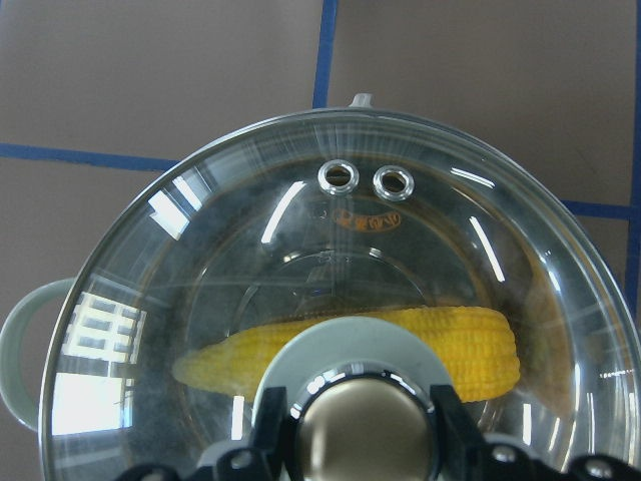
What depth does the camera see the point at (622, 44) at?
Close to 34.7 cm.
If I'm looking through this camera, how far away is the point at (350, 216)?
Close to 22.2 cm.
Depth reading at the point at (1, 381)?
I'd say 19.9 cm.
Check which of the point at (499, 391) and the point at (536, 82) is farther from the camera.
Looks like the point at (536, 82).
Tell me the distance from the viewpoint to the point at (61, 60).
33.2 cm.
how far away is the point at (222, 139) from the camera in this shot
Around 19.7 cm.
